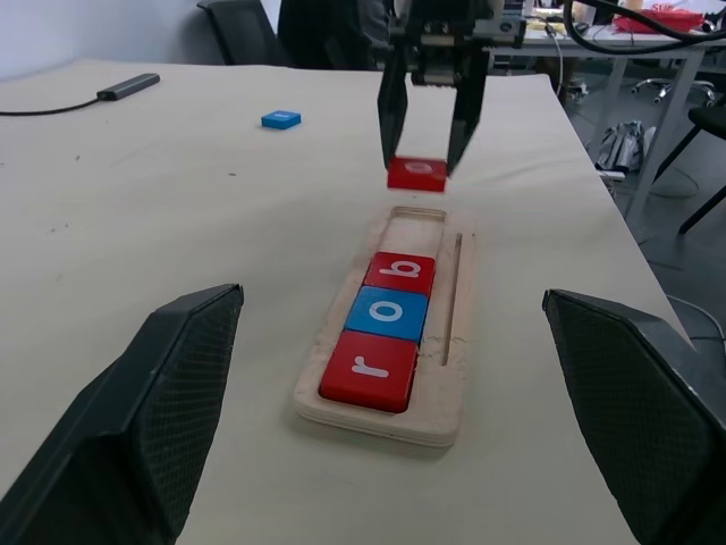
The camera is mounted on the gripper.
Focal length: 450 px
Q1. i need the depth for the point at (629, 351)
A1. 7.2cm

Q2. How far does the point at (592, 170) sit from the point at (314, 464)?
A2. 36.5cm

Q3. Tell me if the point at (592, 170) is nearer to the camera than 17cm. Answer yes or no.
A3. no

